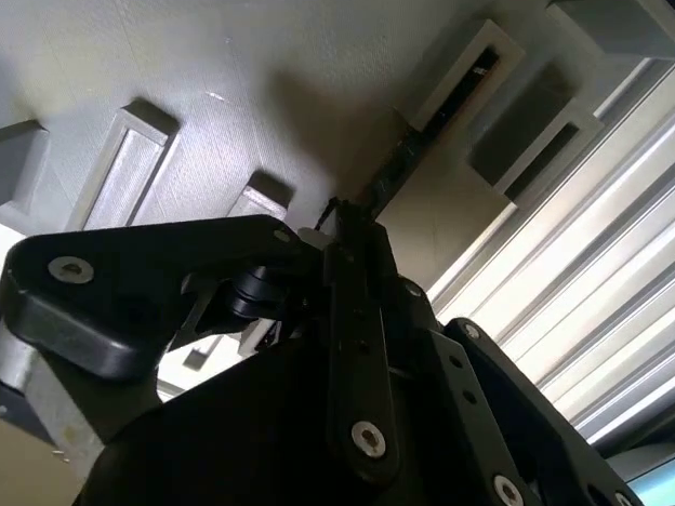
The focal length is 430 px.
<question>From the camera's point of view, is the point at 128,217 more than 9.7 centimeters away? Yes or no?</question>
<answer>yes</answer>
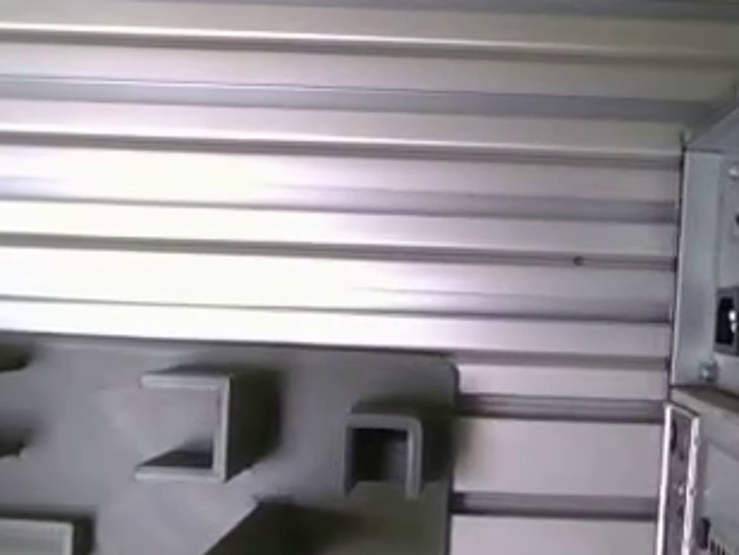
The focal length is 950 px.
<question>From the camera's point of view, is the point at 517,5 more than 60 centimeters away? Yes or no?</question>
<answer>no</answer>
